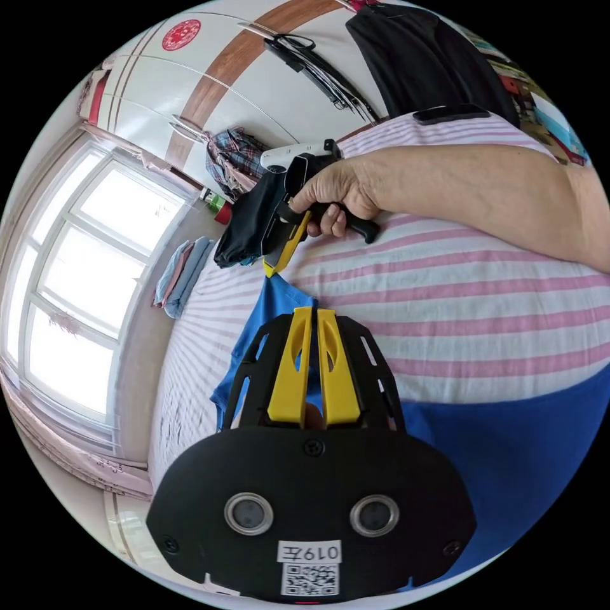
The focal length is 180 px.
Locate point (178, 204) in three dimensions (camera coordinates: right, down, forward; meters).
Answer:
(-1.808, -1.454, 1.857)

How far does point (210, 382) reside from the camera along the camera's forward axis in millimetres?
476

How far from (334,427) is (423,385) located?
0.471 ft

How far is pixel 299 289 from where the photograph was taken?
336 millimetres

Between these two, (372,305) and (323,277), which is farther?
(323,277)

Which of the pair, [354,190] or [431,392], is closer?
[431,392]

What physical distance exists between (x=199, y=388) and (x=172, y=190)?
8.836 feet

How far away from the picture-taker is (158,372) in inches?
54.08

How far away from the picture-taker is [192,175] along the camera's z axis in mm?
1367

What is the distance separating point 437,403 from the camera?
131mm

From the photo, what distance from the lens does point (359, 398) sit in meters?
0.068

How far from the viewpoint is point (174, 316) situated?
1.203m

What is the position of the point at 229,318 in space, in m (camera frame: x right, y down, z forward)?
(-0.247, 0.030, 0.533)

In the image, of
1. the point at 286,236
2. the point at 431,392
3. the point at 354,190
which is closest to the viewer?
the point at 431,392

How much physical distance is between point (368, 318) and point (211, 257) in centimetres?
127.7

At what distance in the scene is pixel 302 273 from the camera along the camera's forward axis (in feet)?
1.145

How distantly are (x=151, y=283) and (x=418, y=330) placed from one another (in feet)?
7.249

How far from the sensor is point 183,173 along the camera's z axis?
156.9cm

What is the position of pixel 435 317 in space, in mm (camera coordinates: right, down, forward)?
(139, 9, 164)

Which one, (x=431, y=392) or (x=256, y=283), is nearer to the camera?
(x=431, y=392)

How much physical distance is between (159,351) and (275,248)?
1924 mm

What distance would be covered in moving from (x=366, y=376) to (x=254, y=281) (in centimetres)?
47.5

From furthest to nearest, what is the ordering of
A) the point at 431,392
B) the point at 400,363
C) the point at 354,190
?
the point at 354,190, the point at 400,363, the point at 431,392
